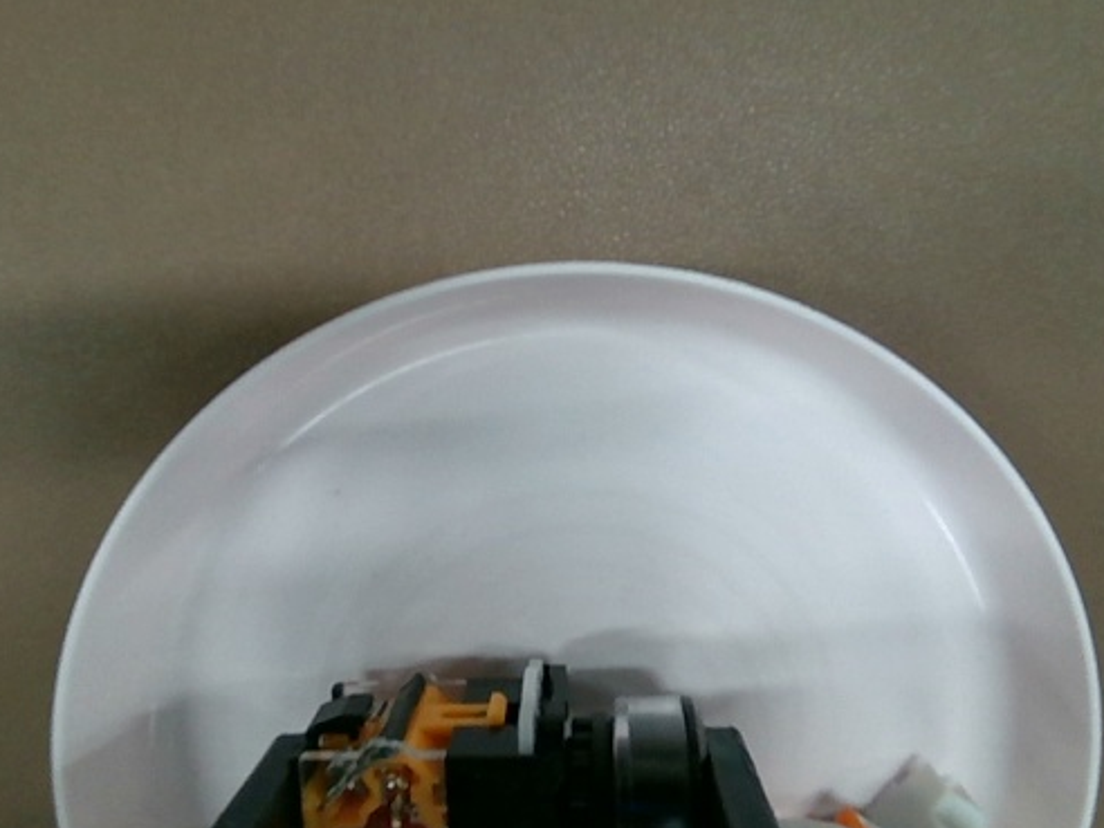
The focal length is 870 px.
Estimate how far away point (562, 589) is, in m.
0.157
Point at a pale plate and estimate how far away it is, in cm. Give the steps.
Location: (656, 479)
Edges: (89, 573), (1072, 582)
Size in pixels = √((1072 − 89)² + (582 − 573)²) = 983 px
Real size ≈ 16.2 cm
Distance = focal length × real size ÷ size in pixels = 870 × 16.2 ÷ 983 = 14.3 cm
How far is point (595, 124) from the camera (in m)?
0.145
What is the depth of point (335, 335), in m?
0.136
